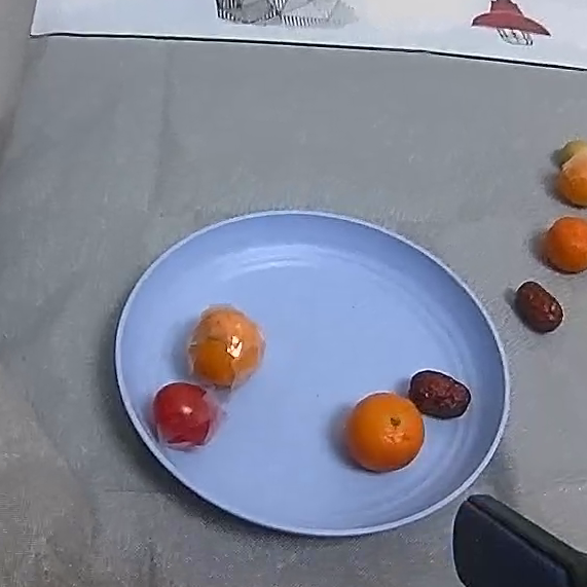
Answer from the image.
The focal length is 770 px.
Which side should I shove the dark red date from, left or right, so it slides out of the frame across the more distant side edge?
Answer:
Right.
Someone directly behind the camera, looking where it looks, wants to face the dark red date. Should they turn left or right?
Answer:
Right.
